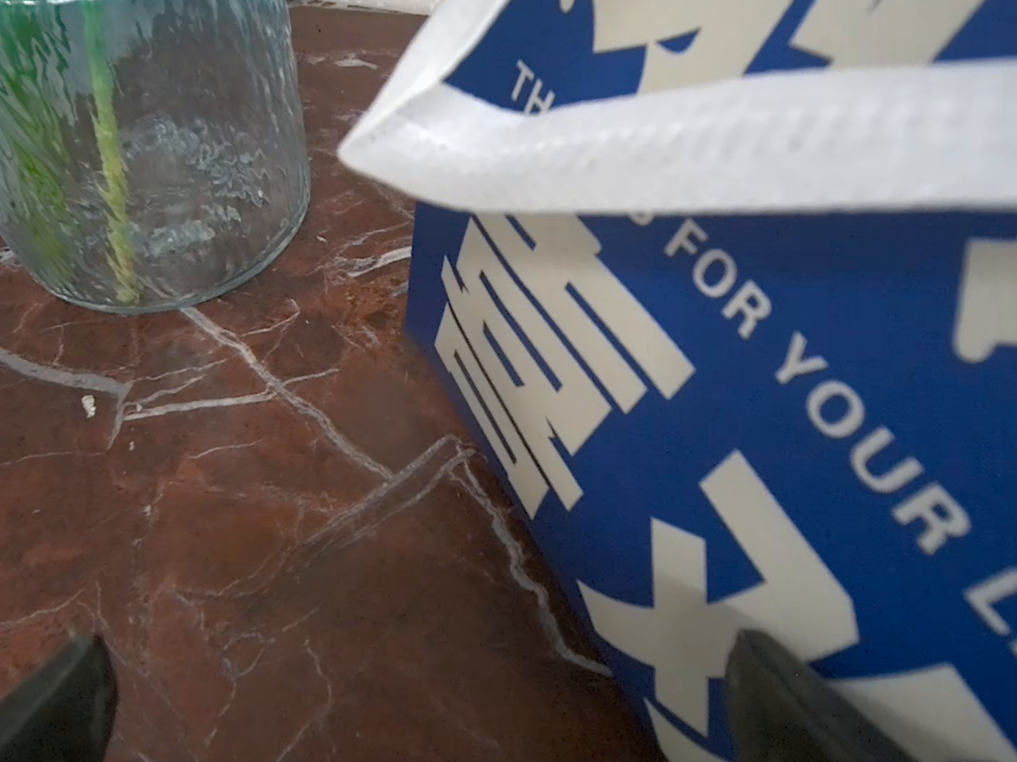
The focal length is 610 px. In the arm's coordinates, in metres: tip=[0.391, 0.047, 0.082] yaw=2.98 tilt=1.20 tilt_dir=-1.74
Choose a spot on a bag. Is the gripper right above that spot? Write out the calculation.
Bag: at (909, 428)
Going straight down, the gripper lands at: (413, 753)
Gap right in the image ≈ 0.055 m
Gap up in the image ≈ 0.011 m
Image right, in the arm's axes = (cos(yaw), sin(yaw)) = (cos(2.98), sin(2.98)) = (-0.987, 0.161)
Image up, in the arm's axes = (-sin(yaw), cos(yaw)) = (-0.161, -0.987)
Move = gap right × image right + gap up × image up = 0.055 × (-0.987, 0.161) + 0.011 × (-0.161, -0.987) = (-0.056, -0.002) m
Goal = tip + move = (0.391, 0.047) + (-0.056, -0.002) = (0.335, 0.045) m
Distance to move = √((-0.056)² + (-0.002)²) = 0.056 m
Lined up (within 0.02 m)? 0.056 ≥ 0.02, so no
